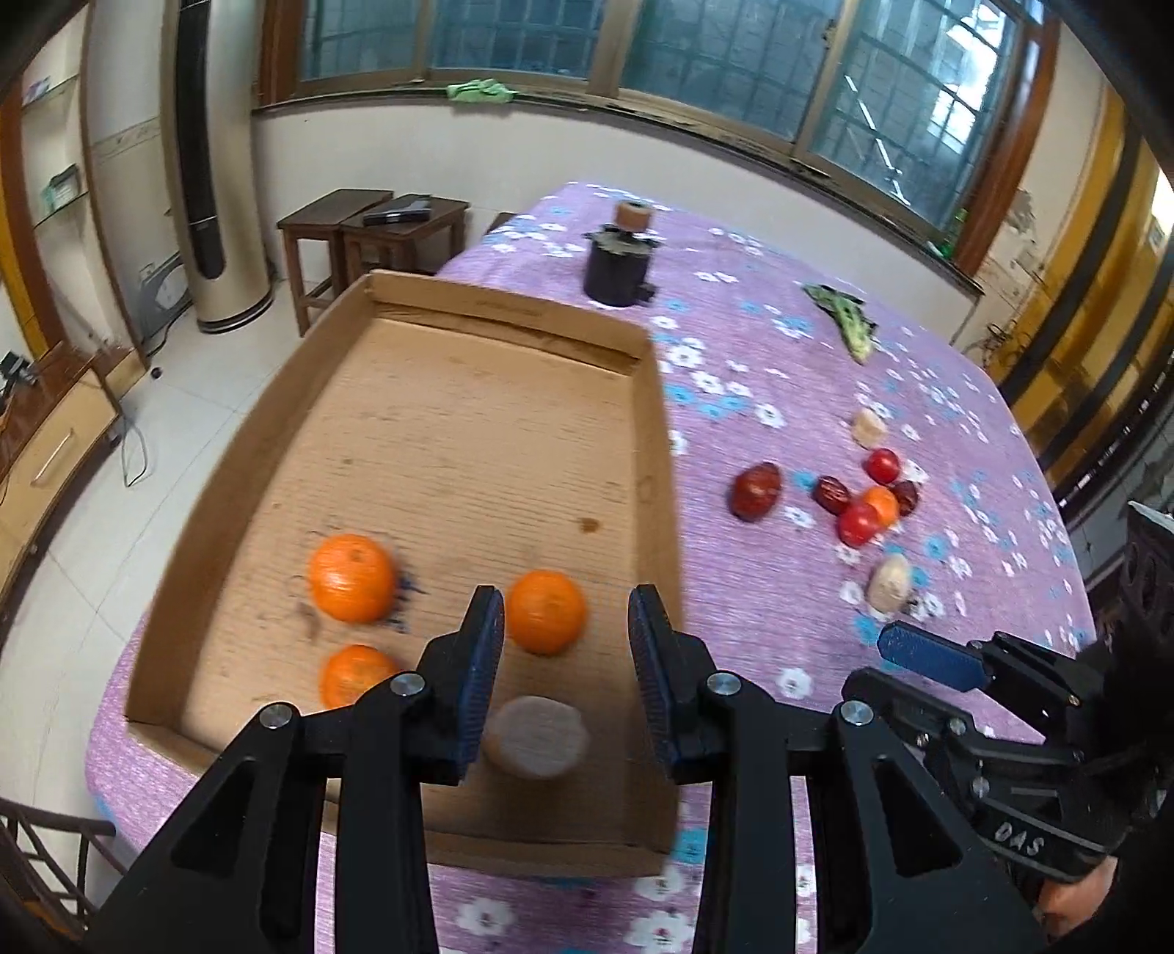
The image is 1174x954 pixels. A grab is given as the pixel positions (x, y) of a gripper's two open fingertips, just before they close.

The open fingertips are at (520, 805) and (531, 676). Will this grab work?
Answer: Yes

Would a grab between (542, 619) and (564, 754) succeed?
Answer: No

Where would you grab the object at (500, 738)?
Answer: [[501, 680], [558, 800]]

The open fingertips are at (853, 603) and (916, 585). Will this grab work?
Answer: Yes

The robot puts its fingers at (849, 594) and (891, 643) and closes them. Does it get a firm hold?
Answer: No

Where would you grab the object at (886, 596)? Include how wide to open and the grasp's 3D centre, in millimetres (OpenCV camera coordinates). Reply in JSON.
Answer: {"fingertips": [[866, 554], [903, 622]], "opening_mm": 54, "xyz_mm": [208, 69, 233]}

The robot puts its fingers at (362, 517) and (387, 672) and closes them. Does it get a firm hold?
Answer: Yes

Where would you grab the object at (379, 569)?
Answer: [[297, 618], [418, 567]]

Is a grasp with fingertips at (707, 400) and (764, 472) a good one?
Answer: No

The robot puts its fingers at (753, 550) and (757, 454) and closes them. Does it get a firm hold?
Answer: Yes

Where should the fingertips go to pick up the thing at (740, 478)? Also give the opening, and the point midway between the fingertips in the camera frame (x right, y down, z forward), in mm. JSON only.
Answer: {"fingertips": [[732, 468], [776, 532]], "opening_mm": 49, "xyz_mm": [116, 11, 259]}

